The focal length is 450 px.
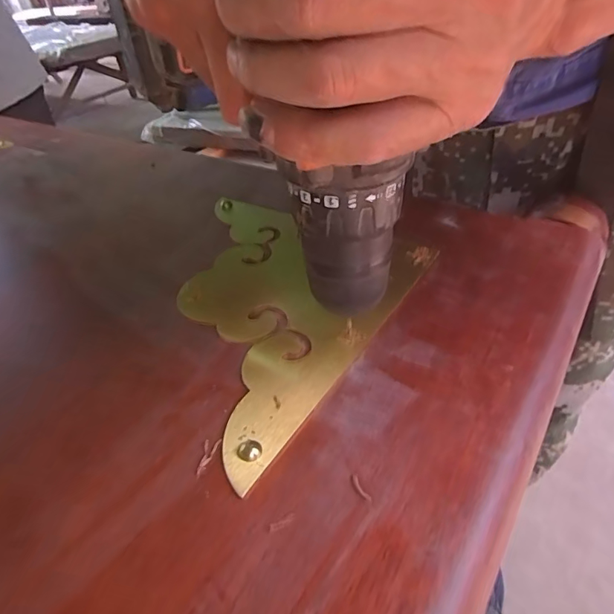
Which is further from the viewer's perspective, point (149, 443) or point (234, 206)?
point (234, 206)

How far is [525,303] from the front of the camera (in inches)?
9.79

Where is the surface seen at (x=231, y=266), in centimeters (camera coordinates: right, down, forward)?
(-5.1, -2.8, 30.4)

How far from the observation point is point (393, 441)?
0.192m

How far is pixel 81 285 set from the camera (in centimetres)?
30.4

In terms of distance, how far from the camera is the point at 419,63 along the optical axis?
120 mm

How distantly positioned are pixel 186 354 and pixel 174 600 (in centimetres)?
12.1

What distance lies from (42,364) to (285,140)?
0.660 ft

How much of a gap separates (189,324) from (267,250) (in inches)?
3.19

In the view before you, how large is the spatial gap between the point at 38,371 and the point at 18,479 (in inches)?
2.82

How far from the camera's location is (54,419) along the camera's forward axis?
8.55 inches

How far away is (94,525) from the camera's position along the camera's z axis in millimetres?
174

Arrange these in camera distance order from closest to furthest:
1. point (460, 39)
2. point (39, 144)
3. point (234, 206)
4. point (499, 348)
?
point (460, 39) < point (499, 348) < point (234, 206) < point (39, 144)

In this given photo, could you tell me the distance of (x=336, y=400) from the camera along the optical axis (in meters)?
0.210

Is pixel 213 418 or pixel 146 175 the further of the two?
pixel 146 175

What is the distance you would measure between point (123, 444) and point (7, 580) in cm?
6.0

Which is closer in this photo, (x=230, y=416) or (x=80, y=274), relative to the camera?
(x=230, y=416)

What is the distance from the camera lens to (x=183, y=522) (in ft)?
0.564

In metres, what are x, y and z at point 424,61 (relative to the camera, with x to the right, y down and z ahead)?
(0.032, -0.066, 0.120)

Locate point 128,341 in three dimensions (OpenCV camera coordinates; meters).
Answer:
(-0.103, 0.020, 0.259)

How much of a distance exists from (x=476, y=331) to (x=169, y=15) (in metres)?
0.199

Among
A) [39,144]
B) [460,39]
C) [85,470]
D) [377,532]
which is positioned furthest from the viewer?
[39,144]

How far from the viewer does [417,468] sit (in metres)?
0.182
